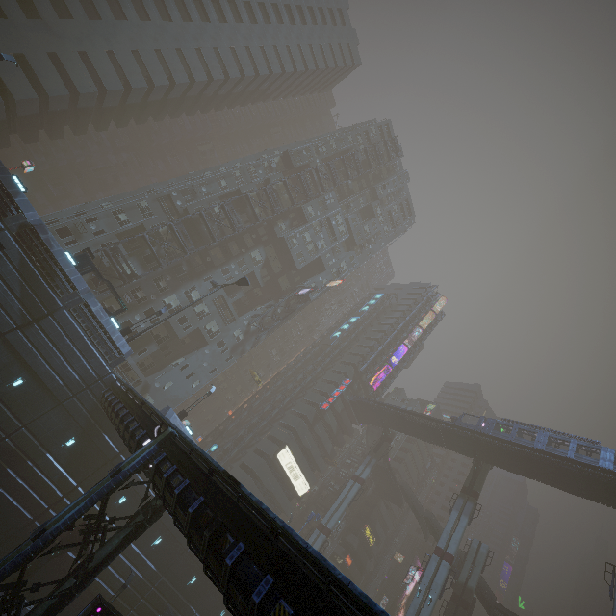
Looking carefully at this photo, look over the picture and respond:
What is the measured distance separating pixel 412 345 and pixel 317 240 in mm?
34679

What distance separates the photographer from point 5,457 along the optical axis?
2048 centimetres

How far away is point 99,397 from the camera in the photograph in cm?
2391

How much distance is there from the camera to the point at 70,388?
2272 centimetres

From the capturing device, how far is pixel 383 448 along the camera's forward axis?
54.2 meters

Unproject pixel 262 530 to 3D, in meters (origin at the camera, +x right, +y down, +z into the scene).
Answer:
(-1.24, 6.05, 8.36)

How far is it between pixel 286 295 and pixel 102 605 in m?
43.3

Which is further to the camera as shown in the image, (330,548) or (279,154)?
(330,548)

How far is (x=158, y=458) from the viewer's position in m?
13.2

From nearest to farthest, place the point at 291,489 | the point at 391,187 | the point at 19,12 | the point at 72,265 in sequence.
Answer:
1. the point at 72,265
2. the point at 19,12
3. the point at 291,489
4. the point at 391,187

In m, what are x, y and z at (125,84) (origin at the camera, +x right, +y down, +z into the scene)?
(-22.61, -27.75, 38.19)

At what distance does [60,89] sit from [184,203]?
635 inches

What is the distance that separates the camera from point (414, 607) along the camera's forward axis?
112 feet

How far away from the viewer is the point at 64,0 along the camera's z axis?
109 feet

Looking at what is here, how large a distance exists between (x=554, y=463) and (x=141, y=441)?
147 ft

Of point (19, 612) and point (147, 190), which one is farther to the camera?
point (147, 190)

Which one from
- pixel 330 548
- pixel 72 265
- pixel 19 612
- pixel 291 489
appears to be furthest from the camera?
pixel 330 548

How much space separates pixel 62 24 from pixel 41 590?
52.3 m

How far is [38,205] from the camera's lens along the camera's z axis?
5659cm

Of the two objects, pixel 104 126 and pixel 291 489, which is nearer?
pixel 104 126

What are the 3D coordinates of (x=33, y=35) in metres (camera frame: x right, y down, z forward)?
(-28.24, -28.05, 31.66)

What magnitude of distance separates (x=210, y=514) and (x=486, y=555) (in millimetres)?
54071

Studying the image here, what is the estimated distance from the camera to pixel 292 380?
65.2 m
